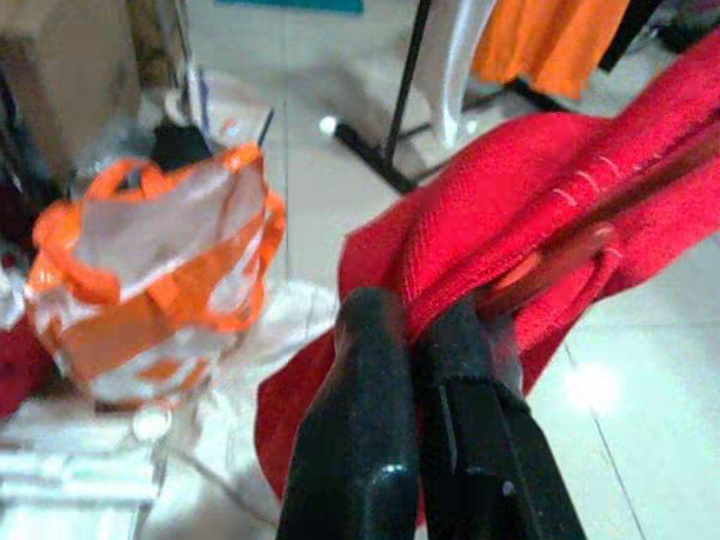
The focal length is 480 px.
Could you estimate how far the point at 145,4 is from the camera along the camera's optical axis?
3.348ft

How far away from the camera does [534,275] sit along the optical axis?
82 millimetres

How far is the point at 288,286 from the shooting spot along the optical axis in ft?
2.935

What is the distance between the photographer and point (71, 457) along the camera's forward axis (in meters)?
0.658

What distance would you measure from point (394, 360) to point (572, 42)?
1.349 metres

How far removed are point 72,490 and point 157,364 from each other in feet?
0.640

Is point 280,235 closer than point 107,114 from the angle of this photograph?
Yes

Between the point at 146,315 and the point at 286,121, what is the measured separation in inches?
30.53

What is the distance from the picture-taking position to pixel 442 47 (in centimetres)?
87.3

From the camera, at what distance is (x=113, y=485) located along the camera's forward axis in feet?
2.143

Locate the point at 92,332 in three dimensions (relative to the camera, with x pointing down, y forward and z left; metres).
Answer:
(0.072, 0.551, 0.308)

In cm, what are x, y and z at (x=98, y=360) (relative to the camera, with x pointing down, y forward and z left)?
(11.2, 59.3, 32.4)

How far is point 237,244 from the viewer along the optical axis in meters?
0.660

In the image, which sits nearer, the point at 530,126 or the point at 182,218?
the point at 530,126

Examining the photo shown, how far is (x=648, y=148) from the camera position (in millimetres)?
81

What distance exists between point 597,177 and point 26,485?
0.783 m

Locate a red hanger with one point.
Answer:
[572, 247]

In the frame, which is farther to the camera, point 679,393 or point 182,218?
point 679,393
